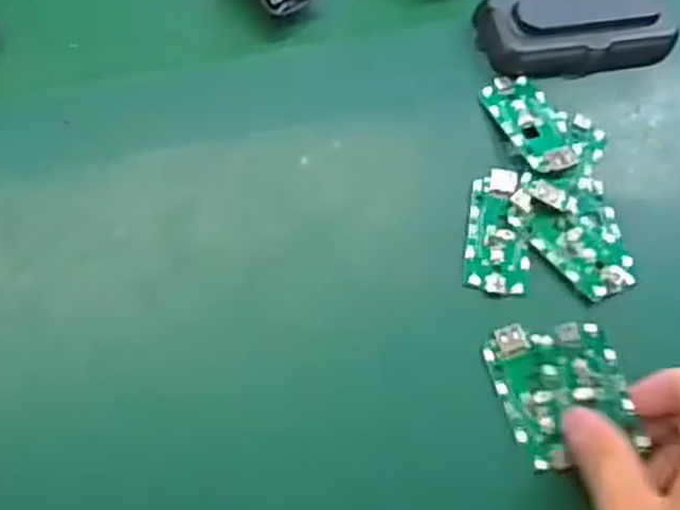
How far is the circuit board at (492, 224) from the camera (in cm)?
40.8
